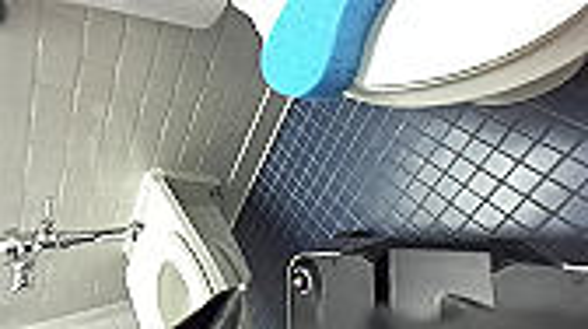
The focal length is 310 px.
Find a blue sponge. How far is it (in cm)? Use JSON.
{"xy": [313, 47], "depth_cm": 35.3}
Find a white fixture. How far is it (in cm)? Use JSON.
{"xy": [187, 264], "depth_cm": 74.7}
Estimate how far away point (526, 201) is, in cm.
62.4
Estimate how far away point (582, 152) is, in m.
0.566
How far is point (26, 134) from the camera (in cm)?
71.5
